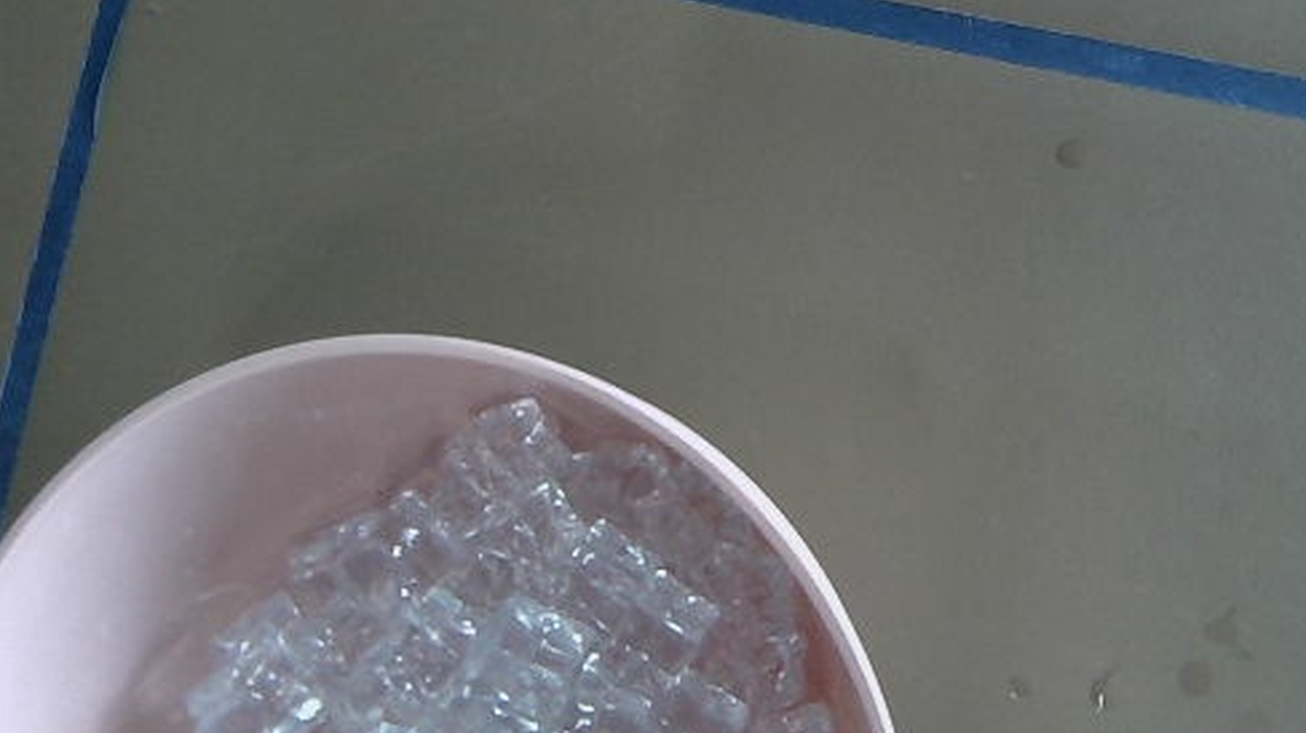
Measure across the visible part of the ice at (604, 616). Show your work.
Real span ~ 13.8 cm
Edge pixels: (242, 616), (801, 616)
Apparent span = 801 - 242 = 559 px
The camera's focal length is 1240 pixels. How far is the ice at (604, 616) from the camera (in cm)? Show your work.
Depth = focal length * real span / apparent span = 1240 * 13.8 / 559 = 30.6 cm
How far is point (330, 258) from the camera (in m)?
0.345
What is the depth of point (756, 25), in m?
0.333
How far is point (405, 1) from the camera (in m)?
0.346
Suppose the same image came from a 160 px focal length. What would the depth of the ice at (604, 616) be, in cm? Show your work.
Depth = focal length * real span / apparent span = 160 * 13.8 / 559 = 3.9 cm
